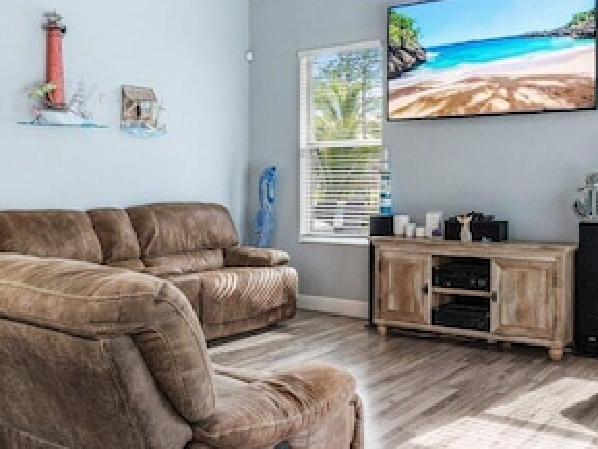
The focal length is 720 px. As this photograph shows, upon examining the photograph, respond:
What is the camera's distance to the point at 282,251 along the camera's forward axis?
676 centimetres

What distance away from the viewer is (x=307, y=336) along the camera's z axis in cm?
560

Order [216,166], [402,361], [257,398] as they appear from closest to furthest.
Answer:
[257,398], [402,361], [216,166]

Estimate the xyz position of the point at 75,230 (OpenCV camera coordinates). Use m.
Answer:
(-1.59, 0.04, 5.31)

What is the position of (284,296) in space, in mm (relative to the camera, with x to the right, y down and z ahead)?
(-107, 577, 5865)

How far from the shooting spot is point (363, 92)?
20.7ft

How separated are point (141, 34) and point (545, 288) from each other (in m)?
3.79

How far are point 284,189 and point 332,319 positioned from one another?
1.36 m

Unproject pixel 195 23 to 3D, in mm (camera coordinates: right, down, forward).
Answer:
(-917, -1801, 6503)

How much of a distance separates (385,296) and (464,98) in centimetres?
166

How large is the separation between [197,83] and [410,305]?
2.80 metres

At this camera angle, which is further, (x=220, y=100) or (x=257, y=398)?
(x=220, y=100)

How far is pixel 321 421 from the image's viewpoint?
2.30 metres

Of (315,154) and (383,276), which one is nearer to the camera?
(383,276)

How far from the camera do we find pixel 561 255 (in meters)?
4.71

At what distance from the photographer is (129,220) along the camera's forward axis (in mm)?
5806

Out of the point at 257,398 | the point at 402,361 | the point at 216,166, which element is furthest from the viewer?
the point at 216,166

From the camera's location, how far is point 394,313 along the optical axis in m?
5.53

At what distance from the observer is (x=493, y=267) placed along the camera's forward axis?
5.00m

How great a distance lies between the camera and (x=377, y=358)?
4896 millimetres

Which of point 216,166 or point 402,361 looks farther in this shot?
point 216,166

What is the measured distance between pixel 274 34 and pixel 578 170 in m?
3.19

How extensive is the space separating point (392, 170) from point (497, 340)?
5.70 ft
